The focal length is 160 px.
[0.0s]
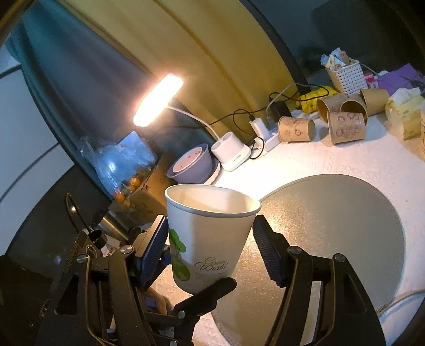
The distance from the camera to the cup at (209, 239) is 3.6 inches.
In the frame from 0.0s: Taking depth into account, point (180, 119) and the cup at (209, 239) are 19.2 inches apart.
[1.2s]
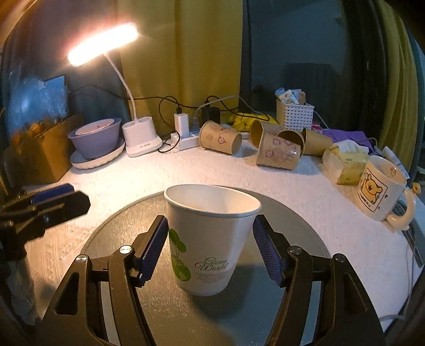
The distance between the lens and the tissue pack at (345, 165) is 9.3 inches.
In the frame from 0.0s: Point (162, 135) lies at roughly 23.8 inches from the camera.
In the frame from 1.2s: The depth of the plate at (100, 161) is 13.1 inches.
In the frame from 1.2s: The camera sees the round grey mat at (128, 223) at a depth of 8.1 inches.
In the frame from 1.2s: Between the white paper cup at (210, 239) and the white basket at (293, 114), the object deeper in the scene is the white basket.
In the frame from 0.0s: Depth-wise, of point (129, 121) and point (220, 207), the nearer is point (220, 207).
